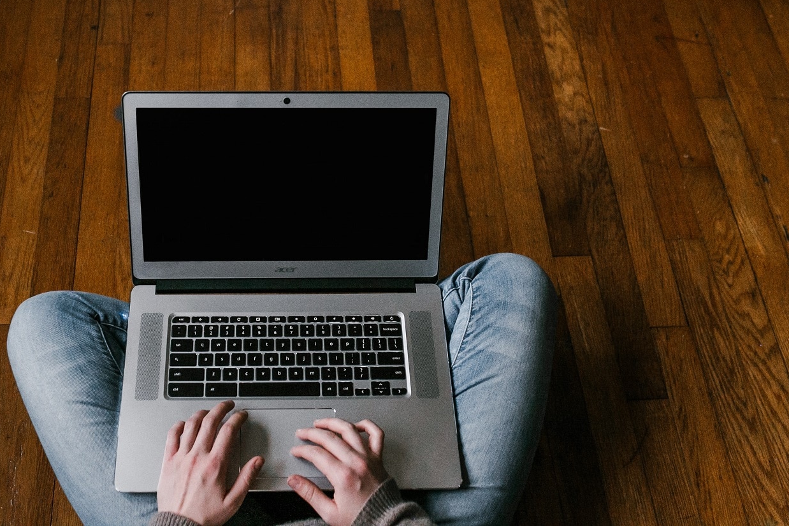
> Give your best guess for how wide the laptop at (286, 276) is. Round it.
36 cm
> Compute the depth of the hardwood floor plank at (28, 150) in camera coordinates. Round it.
153 cm
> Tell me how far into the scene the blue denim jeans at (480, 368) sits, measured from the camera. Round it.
110 cm
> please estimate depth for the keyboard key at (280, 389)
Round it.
106 cm
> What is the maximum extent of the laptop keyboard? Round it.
27 cm
